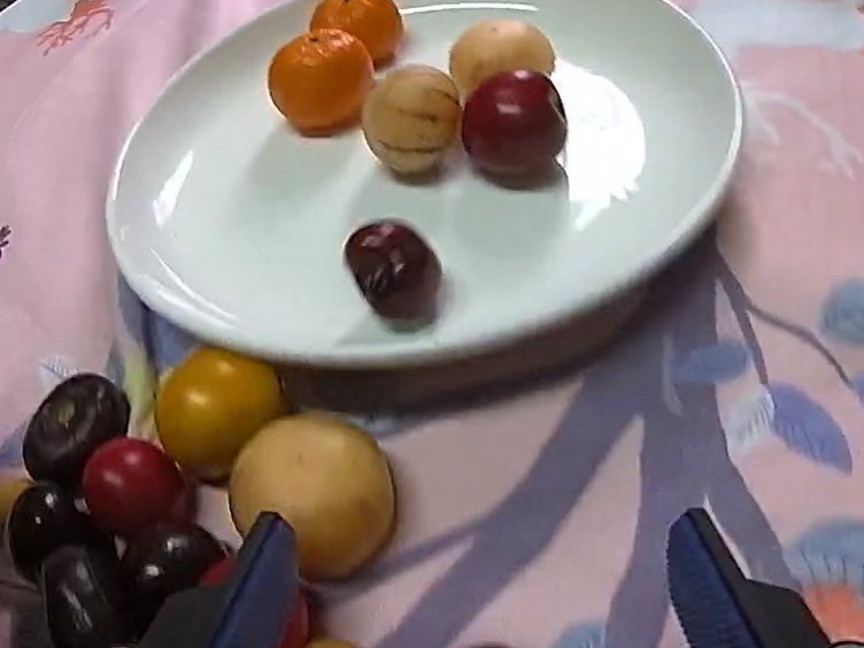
**Question:** Would pushing the tan fruit at pixel <321, 472> toward the dark red fruit at pixel <511, 130> send it rightward in this image? Return JSON.
**Answer:** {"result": "yes"}

**Question:** Going from the top of the image toward the bottom, which do you get to later: the dark red fruit at pixel <511, 130> or the tan fruit at pixel <321, 472>? Return JSON.
**Answer:** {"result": "the tan fruit"}

**Question:** If the robot shifts sideways to the camera's right, does it go away from or toward the white plate at pixel <231, 213>? Return JSON.
**Answer:** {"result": "away from"}

**Question:** If pixel rows were numbered from the bottom of the photo upward, which of the dark red fruit at pixel <511, 130> or the tan fruit at pixel <321, 472> would sit on a lower-numbered row? Return JSON.
**Answer:** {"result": "the tan fruit"}

**Question:** If this photo were rotated a quarter turn clockwise, would the dark red fruit at pixel <511, 130> end up above or below the tan fruit at pixel <321, 472>? Return JSON.
**Answer:** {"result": "below"}

